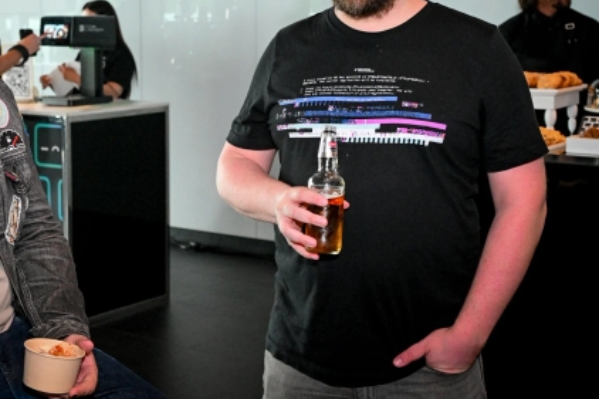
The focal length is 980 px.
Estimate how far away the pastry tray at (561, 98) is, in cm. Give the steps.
Endpoints: (530, 92), (586, 87)
True size ~ 21.4 cm
Apparent size = sqrt((586 - 530)**2 + (92 - 87)**2) = 56 px
Distance from the camera = focal length * true size / apparent size = 980 * 21.4 / 56 = 374.5 cm
